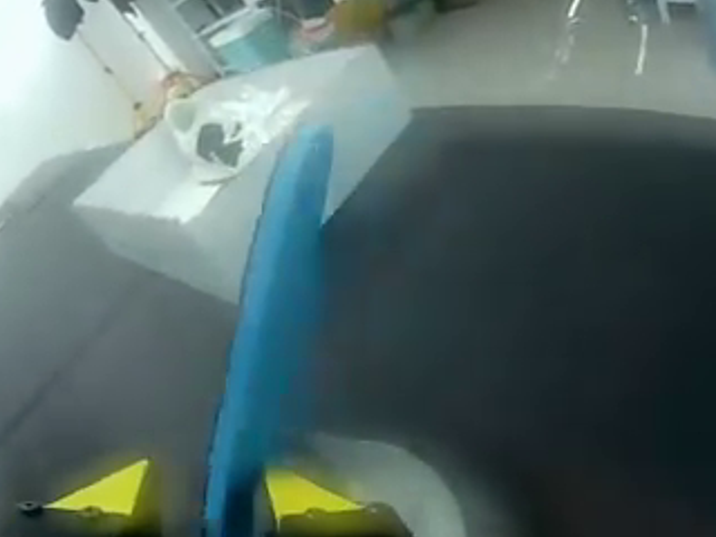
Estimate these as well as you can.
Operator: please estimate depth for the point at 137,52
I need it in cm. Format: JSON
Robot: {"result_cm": 403.9}
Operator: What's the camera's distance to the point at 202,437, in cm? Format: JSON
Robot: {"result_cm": 31.2}
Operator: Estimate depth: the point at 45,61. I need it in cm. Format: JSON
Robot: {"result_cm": 340.0}
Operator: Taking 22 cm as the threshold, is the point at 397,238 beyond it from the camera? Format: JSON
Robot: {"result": true}
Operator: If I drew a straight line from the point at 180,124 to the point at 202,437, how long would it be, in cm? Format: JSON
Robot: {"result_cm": 46.2}
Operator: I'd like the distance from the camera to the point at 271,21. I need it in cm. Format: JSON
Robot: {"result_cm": 339.0}
